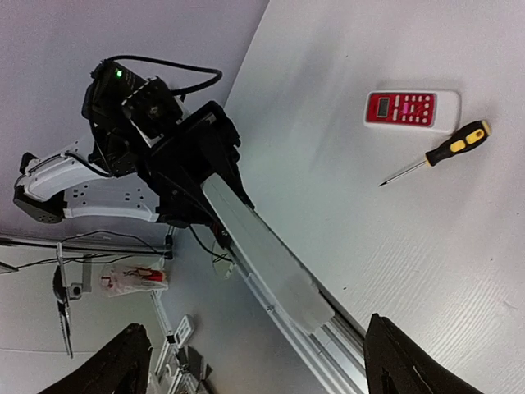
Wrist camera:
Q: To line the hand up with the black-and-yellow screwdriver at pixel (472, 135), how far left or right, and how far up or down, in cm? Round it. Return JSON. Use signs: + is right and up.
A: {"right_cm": 23, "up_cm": 4}
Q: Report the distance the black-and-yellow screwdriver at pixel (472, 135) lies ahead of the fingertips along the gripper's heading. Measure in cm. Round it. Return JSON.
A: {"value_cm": 17}
